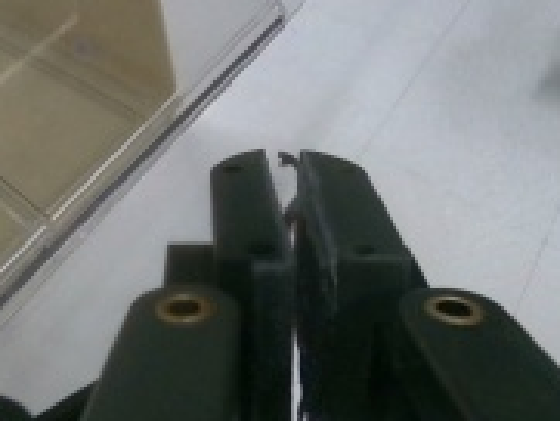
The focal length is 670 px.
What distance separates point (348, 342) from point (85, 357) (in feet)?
0.571

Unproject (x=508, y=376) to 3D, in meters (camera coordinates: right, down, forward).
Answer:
(0.023, 0.017, 0.069)

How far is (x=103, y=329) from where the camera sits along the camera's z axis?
0.807 feet

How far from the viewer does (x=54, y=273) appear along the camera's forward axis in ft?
0.841

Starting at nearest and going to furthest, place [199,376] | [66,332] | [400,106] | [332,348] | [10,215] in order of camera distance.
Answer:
[199,376] < [332,348] < [66,332] < [10,215] < [400,106]

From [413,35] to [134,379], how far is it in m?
0.356

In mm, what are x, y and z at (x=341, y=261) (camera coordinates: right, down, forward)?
(8, 7, 86)

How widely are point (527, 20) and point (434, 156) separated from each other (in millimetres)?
143

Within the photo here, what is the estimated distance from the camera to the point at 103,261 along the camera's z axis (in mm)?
264

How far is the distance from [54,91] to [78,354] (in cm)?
14.0

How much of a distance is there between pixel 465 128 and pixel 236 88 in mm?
117

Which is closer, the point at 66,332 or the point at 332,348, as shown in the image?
the point at 332,348

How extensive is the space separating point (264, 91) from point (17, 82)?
0.119m

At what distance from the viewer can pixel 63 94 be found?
1.045 feet

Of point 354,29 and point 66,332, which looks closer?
point 66,332

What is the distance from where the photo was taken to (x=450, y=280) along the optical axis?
288 mm

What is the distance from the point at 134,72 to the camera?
32.1cm

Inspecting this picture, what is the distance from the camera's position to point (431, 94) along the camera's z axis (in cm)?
36.3

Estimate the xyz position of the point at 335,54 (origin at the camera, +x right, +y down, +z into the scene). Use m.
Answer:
(0.029, -0.082, 0.370)

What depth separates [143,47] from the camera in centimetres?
31.3

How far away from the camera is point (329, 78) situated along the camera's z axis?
14.01 inches

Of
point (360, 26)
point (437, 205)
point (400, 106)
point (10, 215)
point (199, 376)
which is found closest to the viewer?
point (199, 376)
